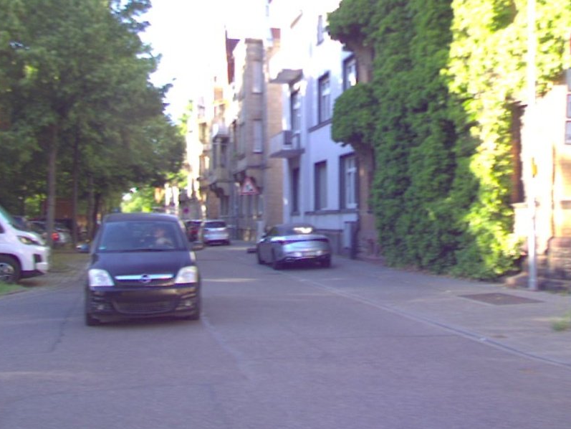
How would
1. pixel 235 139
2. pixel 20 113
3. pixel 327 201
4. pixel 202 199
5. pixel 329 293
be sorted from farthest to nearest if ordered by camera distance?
pixel 202 199 > pixel 235 139 > pixel 327 201 > pixel 20 113 > pixel 329 293

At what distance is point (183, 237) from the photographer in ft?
35.6

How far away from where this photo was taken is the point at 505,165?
50.3 ft

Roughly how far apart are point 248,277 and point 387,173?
6.36 metres

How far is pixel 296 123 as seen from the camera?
34502 mm

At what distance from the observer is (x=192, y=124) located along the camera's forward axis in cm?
7643

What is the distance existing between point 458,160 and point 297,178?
19.6m

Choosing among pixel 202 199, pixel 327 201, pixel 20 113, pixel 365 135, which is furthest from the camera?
pixel 202 199

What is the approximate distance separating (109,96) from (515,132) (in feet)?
35.7

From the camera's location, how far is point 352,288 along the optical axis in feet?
46.2

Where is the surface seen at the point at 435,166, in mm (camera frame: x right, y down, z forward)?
(3838, -1204, 18112)

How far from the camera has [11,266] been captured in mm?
16714

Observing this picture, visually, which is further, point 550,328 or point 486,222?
point 486,222

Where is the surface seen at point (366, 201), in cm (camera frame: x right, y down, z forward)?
(276, -40, 2413)

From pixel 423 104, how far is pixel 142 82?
28.2 ft

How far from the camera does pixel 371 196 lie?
22.1 m

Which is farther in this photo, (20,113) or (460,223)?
(20,113)

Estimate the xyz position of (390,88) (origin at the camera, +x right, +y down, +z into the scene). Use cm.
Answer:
(300, -348, 2023)

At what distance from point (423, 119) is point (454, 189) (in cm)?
294

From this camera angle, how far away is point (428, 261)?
18.7 metres

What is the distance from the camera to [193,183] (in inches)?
3056

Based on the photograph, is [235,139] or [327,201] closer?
[327,201]

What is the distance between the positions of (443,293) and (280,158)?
2531 cm
